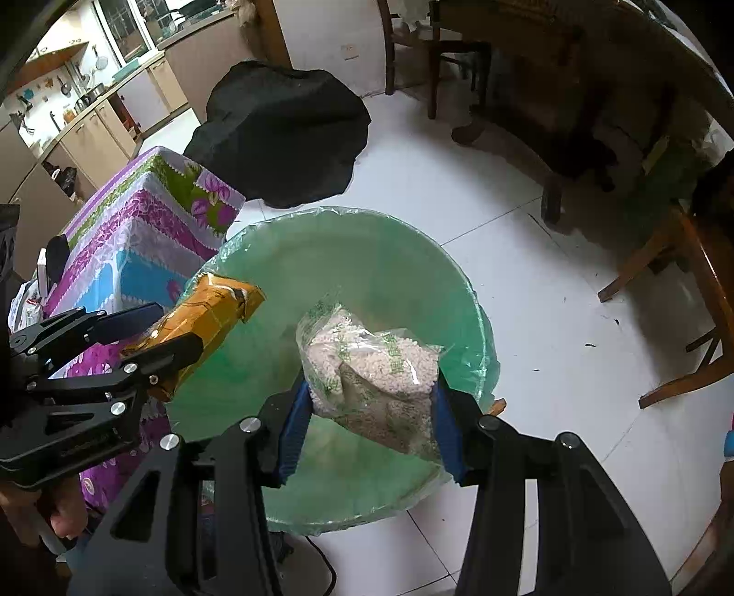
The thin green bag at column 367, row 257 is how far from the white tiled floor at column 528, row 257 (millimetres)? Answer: 694 millimetres.
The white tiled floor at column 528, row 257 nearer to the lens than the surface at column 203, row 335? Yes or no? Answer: No.
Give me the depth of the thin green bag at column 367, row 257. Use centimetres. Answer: 24.7 centimetres.
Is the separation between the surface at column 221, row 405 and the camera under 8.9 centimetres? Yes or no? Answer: No.
